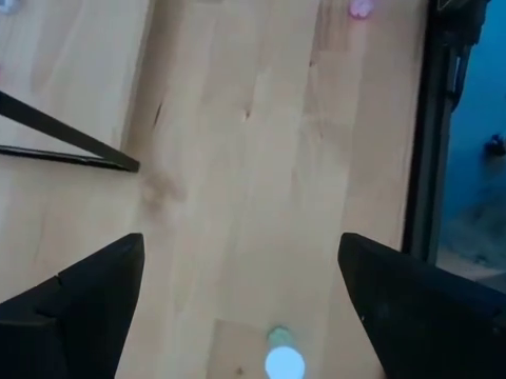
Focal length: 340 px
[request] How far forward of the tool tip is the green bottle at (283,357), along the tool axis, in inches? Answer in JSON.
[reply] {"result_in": 3.2}
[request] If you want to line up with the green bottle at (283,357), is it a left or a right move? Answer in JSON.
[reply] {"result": "right"}
